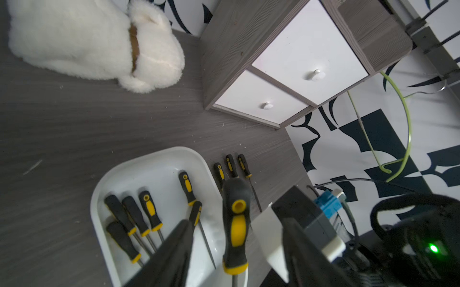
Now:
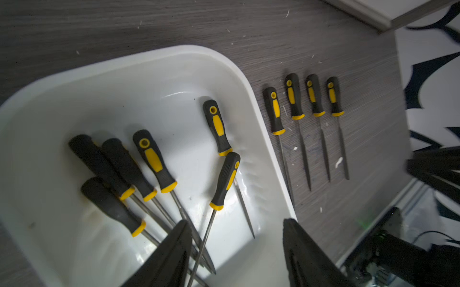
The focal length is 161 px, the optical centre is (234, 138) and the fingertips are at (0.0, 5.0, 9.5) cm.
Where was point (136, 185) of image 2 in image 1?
[138, 226]
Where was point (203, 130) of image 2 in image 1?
[179, 189]
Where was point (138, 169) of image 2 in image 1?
[141, 214]
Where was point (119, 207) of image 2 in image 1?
[127, 240]
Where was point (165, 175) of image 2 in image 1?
[156, 218]
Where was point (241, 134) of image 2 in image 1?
[201, 189]
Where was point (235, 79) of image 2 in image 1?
[198, 160]
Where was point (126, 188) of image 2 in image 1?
[132, 228]
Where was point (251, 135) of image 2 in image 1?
[207, 187]
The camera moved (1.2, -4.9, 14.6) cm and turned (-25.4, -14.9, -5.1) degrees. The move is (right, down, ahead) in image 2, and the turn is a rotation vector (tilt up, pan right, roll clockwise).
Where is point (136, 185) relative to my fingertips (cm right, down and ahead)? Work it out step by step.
Match in image 1: (138, 226)
Lens distortion: small
With the camera's turn undone = (138, 226) rotated by (25.4, 14.9, 5.1) degrees = (192, 137)
Parallax in x = 192 - 136 = 56 px
Pixels from centre = 192 - 234 = -42 px
Depth = (focal length · move right - pixels from centre · move ahead) / parallax = (161 · 1.2 - (-42) · 14.6) / 56 = (193.2 - (-613.2)) / 56 = 806.4 / 56 = 14.4 cm
Right of the camera ≈ -8.8 cm
Down from the camera ≈ 4.0 cm
Offset = (right, down, depth) - fingertips = (-8.8, 4.0, 14.4) - (0.0, 5.0, 9.5) = (-8.8, -1.0, 4.9) cm
Between the fingers? no
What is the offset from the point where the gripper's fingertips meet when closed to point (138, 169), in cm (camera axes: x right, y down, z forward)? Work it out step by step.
Match in image 1: (141, 214)
Lens distortion: small
With the camera's turn undone = (141, 214) rotated by (25.4, 14.9, 5.1) degrees = (194, 129)
Parallax in x = 194 - 138 = 56 px
Pixels from centre = 194 - 234 = -40 px
Depth = (focal length · move right - pixels from centre · move ahead) / parallax = (161 · 1.2 - (-40) · 14.6) / 56 = (193.2 - (-584)) / 56 = 777.2 / 56 = 13.9 cm
Right of the camera ≈ -8.3 cm
Down from the camera ≈ 2.5 cm
Offset = (right, down, depth) - fingertips = (-8.3, 2.5, 13.9) - (0.0, 5.0, 9.5) = (-8.3, -2.5, 4.4) cm
Between the fingers? no
